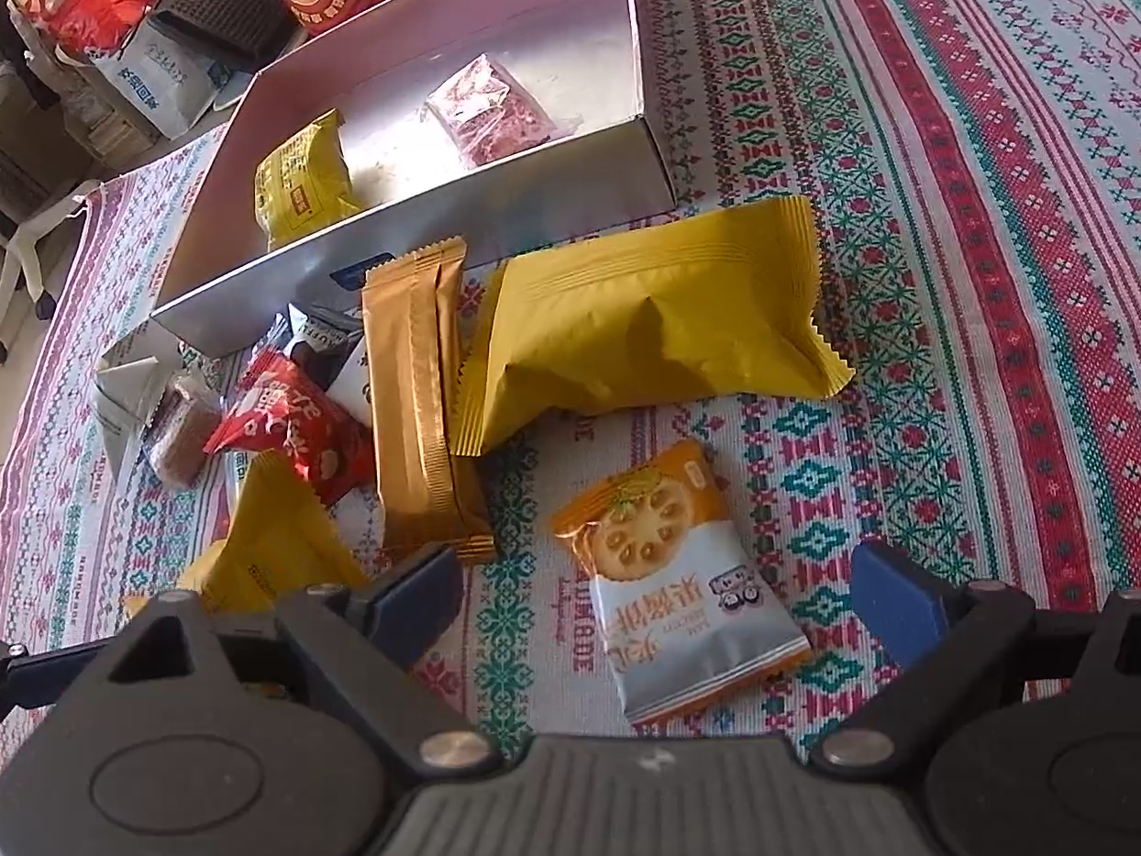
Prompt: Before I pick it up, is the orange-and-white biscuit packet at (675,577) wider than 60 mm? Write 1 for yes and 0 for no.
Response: 0

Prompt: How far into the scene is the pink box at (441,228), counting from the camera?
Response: 23.9 cm

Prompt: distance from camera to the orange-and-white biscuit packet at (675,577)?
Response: 17.1 cm

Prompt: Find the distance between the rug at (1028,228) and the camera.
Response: 20.2 cm

